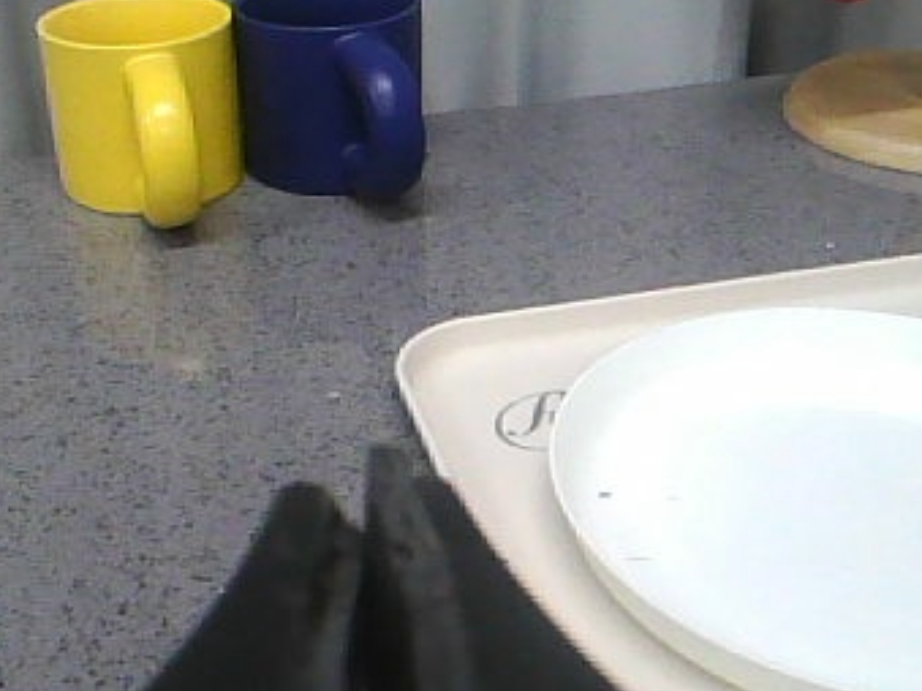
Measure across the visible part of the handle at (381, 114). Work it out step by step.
Real size ≈ 7.0 cm
Endpoints: (375, 37), (388, 197)
Apparent size = √((388 − 375)² + (197 − 37)²) = 161 px
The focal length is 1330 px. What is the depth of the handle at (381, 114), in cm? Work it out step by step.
Distance = focal length × real size / apparent size = 1330 × 7.0 / 161 = 57.8 cm
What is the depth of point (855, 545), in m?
0.381
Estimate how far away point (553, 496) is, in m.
0.411
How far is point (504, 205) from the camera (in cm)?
60.4
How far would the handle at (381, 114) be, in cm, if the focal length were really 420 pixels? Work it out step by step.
Distance = focal length × real size / apparent size = 420 × 7.0 / 161 = 18.3 cm
